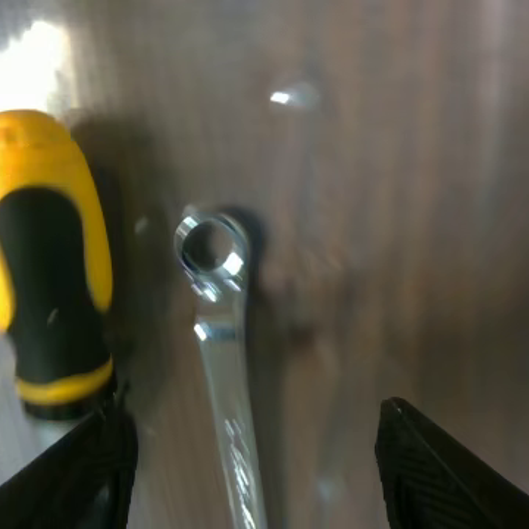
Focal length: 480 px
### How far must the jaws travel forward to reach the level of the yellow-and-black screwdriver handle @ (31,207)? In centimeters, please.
2.3 centimeters

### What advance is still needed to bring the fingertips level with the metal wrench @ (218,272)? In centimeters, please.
5.1 centimeters

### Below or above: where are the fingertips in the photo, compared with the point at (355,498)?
above

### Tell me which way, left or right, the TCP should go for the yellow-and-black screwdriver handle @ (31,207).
left

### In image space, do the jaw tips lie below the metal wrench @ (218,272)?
yes

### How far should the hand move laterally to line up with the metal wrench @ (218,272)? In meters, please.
left 0.011 meters

